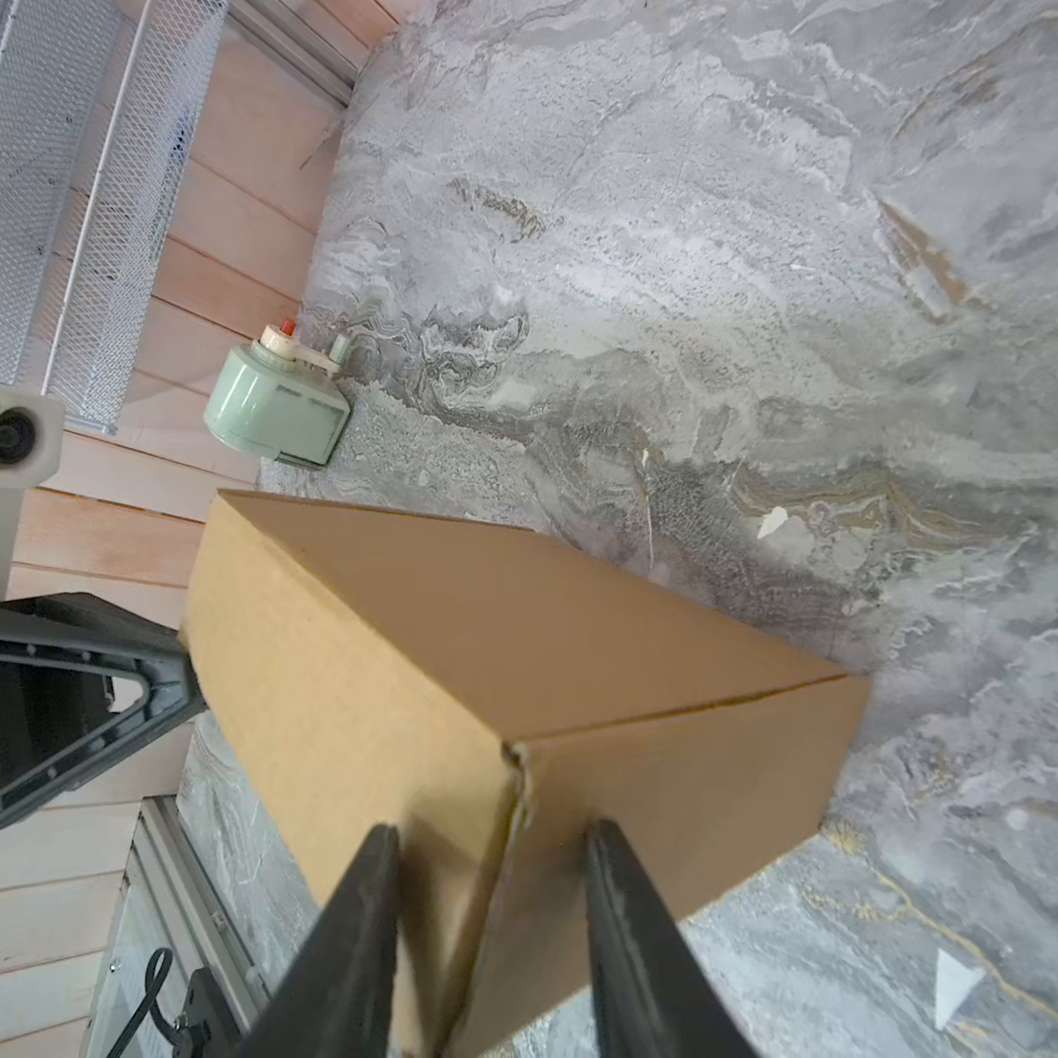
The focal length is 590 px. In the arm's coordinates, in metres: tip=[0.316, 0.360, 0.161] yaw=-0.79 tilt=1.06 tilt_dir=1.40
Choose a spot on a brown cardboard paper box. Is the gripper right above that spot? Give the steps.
Brown cardboard paper box: at (458, 685)
Spot straight below the gripper: (484, 855)
Gap right in the picture ≈ 0.002 m
Gap up in the picture ≈ 0.023 m
Picture right, in the arm's axes = (cos(yaw), sin(yaw)) = (cos(-0.79), sin(-0.79)) = (0.704, -0.710)
Picture up, in the arm's axes = (-sin(yaw), cos(yaw)) = (0.710, 0.704)
Move = gap right * picture right + gap up * picture up = 0.002 * (0.704, -0.710) + 0.023 * (0.710, 0.704) = (0.018, 0.015) m
New position = tip + move = (0.316, 0.360) + (0.018, 0.015) = (0.334, 0.375) m
Distance to move = sqrt(0.018^2 + 0.015^2) = 0.023 m
Lined up (within 0.02 m)? 0.023 >= 0.02, so no
